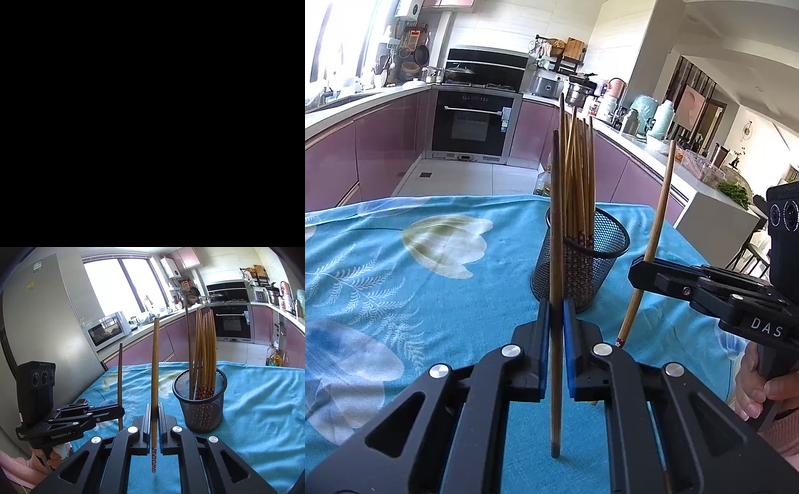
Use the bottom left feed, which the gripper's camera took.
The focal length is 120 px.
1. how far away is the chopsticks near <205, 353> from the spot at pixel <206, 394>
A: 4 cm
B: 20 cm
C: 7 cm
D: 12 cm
C: 7 cm
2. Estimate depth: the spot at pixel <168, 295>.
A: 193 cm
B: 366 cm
A: 193 cm
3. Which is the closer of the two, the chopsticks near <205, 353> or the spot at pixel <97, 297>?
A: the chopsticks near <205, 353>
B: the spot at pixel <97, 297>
A: the chopsticks near <205, 353>
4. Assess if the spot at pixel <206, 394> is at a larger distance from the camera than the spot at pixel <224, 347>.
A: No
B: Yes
A: No
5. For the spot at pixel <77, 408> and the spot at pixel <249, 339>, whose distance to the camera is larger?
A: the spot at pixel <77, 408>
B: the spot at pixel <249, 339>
B: the spot at pixel <249, 339>
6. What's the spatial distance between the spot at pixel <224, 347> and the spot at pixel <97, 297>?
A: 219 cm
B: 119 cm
A: 219 cm
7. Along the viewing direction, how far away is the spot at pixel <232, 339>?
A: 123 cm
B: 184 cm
B: 184 cm
